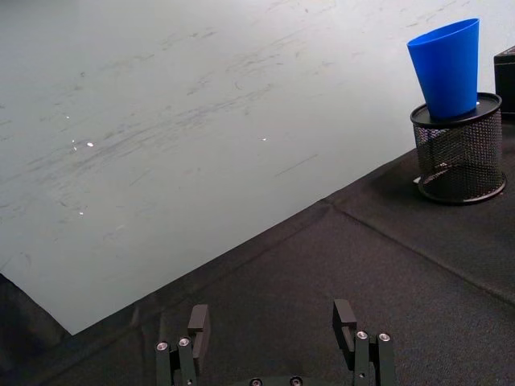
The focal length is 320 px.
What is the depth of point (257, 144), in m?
0.69
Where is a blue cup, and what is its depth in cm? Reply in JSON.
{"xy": [444, 54], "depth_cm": 29.3}
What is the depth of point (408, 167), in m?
0.45
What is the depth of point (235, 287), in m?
0.37
